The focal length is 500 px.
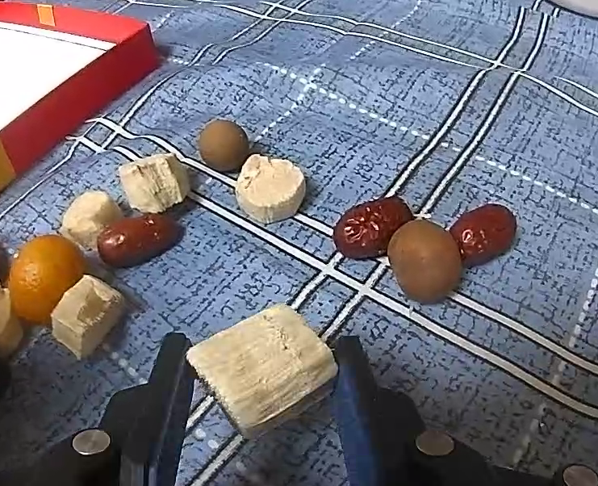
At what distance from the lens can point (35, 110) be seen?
22.6cm

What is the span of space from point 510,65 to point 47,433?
28.0cm

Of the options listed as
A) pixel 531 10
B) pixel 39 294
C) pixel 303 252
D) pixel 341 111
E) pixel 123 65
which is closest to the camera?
pixel 39 294

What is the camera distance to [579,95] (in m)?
0.227

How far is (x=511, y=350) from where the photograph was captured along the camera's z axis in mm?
147

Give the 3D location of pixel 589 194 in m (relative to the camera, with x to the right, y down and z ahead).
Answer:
(0.125, -0.020, 0.186)

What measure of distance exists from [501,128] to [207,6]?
9.06 inches

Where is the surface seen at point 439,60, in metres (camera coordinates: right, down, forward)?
(0.079, -0.099, 0.253)

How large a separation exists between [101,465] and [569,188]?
7.81 inches

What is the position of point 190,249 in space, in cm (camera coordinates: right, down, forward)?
(-4.2, 0.2, 18.9)

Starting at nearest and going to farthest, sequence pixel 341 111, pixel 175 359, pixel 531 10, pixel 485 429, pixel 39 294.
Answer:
pixel 175 359 < pixel 485 429 < pixel 39 294 < pixel 341 111 < pixel 531 10

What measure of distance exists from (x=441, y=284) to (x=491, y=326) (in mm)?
24

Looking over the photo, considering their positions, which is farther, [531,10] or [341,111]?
[531,10]

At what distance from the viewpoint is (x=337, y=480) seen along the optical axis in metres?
0.128

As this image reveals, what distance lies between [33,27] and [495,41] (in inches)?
14.05

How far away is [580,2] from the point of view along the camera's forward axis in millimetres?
274

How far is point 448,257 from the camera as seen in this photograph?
0.497ft

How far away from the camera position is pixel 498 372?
0.143 meters

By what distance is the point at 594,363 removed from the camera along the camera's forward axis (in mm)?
139

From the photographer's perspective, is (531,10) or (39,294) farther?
(531,10)

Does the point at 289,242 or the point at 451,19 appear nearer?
the point at 289,242

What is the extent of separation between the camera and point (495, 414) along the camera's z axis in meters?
0.135

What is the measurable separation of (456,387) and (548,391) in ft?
0.101
